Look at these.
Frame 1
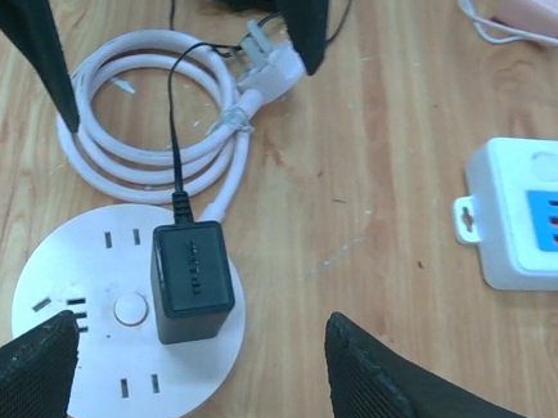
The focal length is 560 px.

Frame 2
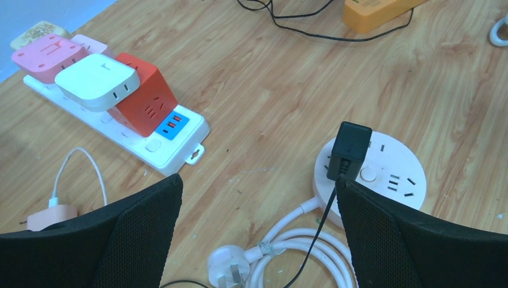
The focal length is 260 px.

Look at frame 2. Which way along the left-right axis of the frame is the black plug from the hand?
Right.

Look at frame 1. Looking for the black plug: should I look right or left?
Left.

